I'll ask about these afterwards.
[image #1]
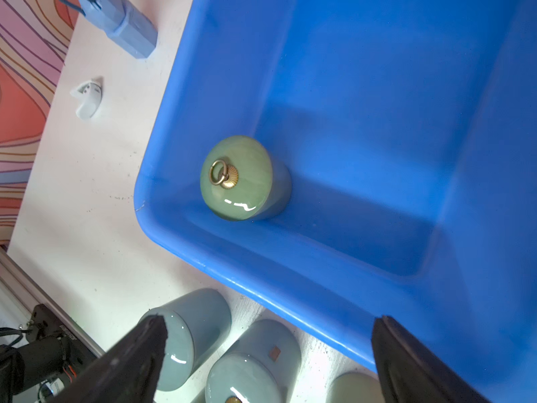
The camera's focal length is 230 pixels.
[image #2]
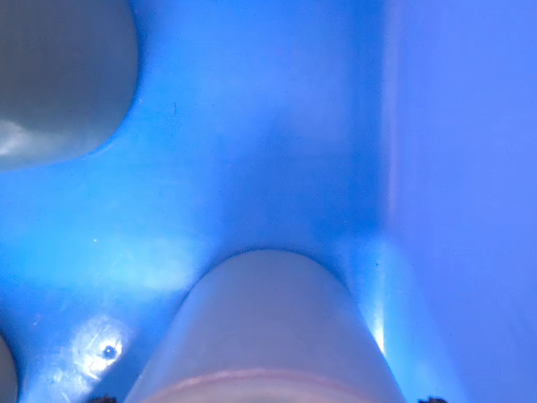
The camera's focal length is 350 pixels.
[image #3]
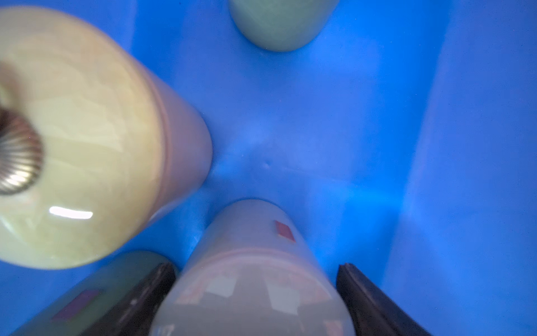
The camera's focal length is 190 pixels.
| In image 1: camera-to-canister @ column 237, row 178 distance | 21.4 centimetres |
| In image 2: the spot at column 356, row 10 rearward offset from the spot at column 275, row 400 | 7.2 centimetres |
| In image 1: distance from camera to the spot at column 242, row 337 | 25.1 centimetres |
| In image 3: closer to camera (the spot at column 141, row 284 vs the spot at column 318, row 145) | the spot at column 141, row 284 |
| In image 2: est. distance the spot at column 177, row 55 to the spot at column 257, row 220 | 6.7 centimetres |
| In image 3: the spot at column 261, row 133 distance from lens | 15.0 centimetres |
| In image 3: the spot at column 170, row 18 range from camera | 14.2 centimetres |
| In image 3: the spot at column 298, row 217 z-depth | 15.5 centimetres |
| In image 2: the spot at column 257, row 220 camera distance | 14.6 centimetres |
